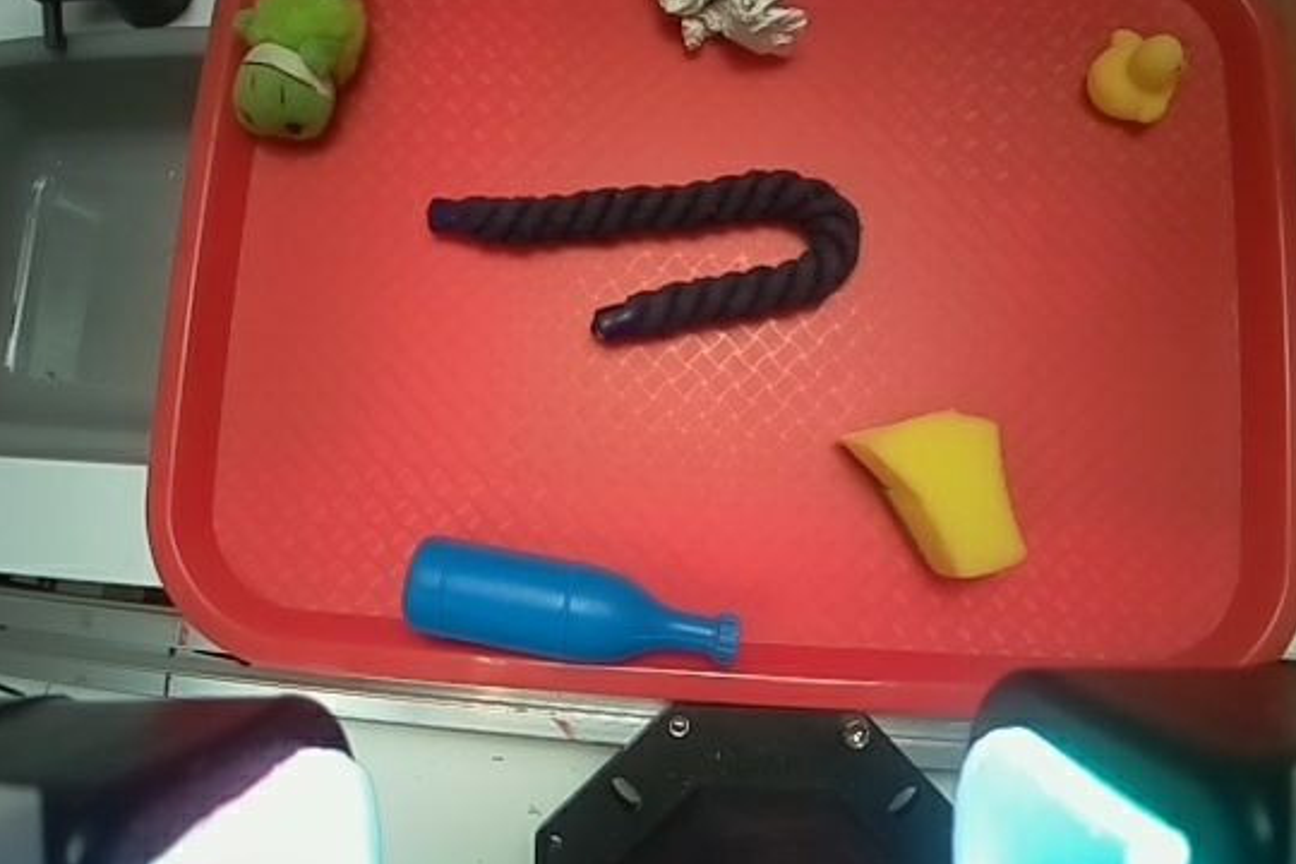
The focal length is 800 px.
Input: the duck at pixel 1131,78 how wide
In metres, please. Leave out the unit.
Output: 0.031
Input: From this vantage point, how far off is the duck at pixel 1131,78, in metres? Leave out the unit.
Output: 0.283
